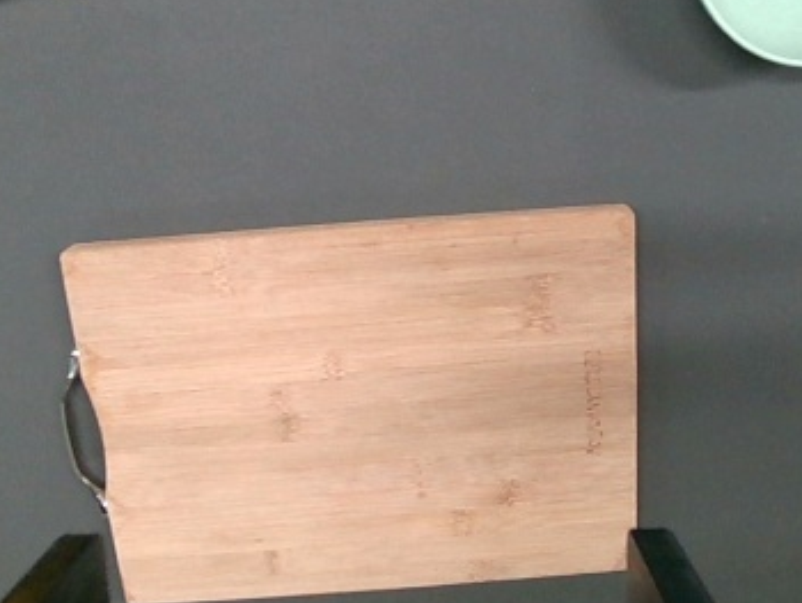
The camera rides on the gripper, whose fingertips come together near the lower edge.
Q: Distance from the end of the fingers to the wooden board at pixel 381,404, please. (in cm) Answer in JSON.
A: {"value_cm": 37.3}
